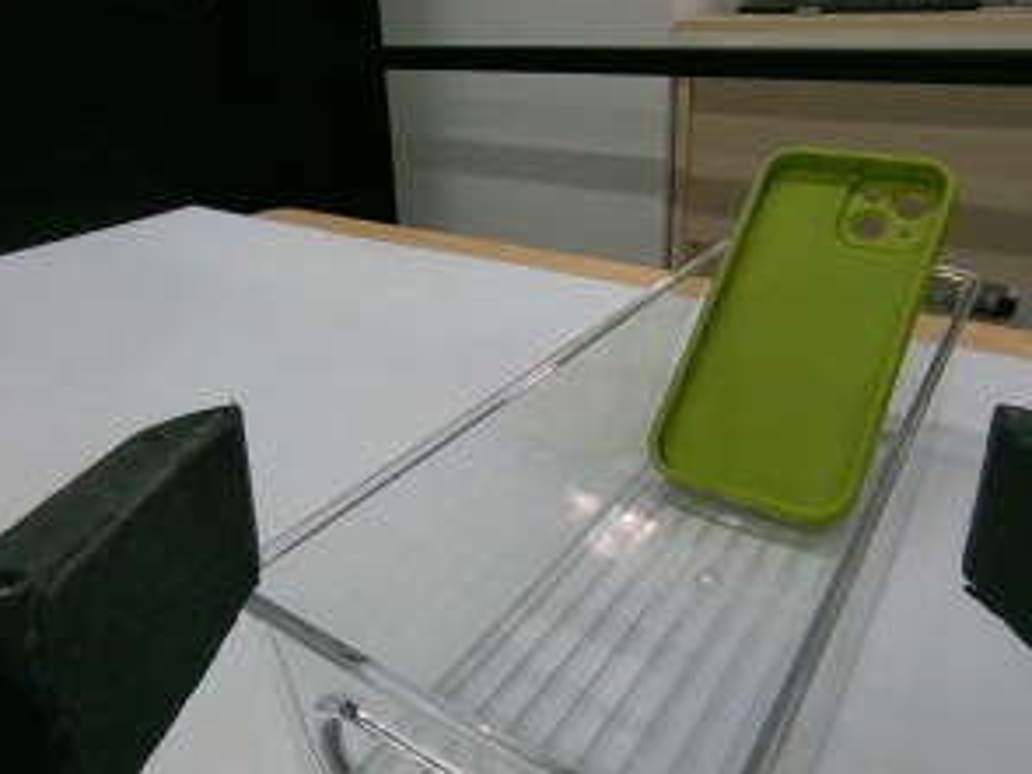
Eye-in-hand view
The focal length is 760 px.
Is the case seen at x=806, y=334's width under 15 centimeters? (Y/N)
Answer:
Y
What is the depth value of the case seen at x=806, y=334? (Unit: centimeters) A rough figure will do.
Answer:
About 29 centimeters
